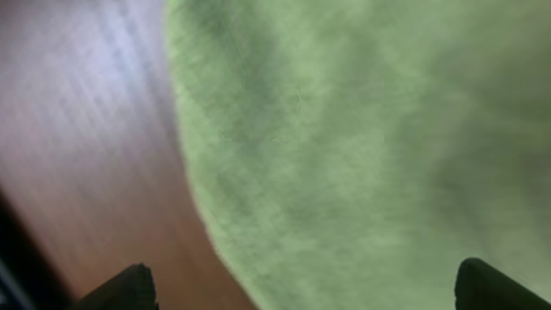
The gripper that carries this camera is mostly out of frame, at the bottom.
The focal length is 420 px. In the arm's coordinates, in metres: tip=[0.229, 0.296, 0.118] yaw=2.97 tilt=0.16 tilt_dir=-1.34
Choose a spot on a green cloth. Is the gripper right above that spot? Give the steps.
Green cloth: pixel (444, 65)
Spot straight below the gripper: (314, 139)
Offset right in the image ≈ 0.061 m
Offset up in the image ≈ 0.039 m
Image right, in the arm's axes = (cos(yaw), sin(yaw)) = (cos(2.97), sin(2.97)) = (-0.985, 0.171)
Image up, in the arm's axes = (-sin(yaw), cos(yaw)) = (-0.171, -0.985)
Move = offset right × image right + offset up × image up = 0.061 × (-0.985, 0.171) + 0.039 × (-0.171, -0.985) = (-0.067, -0.028) m
New position = tip + move = (0.229, 0.296) + (-0.067, -0.028) = (0.162, 0.268) m
Length of the move = √((-0.067)² + (-0.028)²) = 0.073 m
Lined up (within 0.02 m)? 0.073 ≥ 0.02, so no
